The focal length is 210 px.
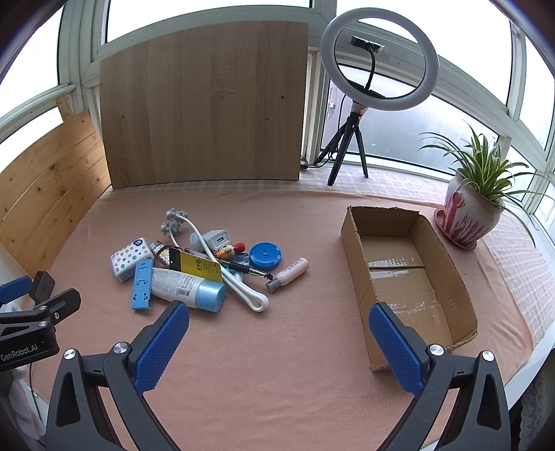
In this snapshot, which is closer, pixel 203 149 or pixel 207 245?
pixel 207 245

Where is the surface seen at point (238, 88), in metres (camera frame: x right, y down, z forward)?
(-0.089, -0.337, 0.382)

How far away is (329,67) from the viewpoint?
0.341 meters

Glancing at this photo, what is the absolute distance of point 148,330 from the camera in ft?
0.248

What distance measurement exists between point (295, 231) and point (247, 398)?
11.26 inches

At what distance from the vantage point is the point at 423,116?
1.668ft

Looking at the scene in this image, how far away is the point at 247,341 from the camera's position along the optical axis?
24.9 centimetres

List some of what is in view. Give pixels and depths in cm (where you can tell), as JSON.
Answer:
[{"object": "potted plant", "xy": [468, 215]}, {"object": "open cardboard box", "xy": [357, 263], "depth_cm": 29.8}, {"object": "ring light", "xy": [379, 62]}, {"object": "pink-covered counter", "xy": [277, 347], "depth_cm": 24.5}, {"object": "little pink bottle", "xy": [291, 272], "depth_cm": 30.6}]

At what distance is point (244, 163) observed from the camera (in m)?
0.491

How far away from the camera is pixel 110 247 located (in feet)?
1.110

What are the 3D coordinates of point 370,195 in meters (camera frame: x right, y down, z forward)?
(0.228, -0.112, 0.489)

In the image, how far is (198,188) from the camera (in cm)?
48.7

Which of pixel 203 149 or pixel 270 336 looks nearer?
pixel 270 336

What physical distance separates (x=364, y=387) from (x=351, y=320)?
0.099 meters

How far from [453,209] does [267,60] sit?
0.527 metres

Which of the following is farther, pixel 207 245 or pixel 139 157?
pixel 139 157

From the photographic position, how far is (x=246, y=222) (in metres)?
0.400

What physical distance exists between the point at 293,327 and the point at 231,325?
0.271 ft
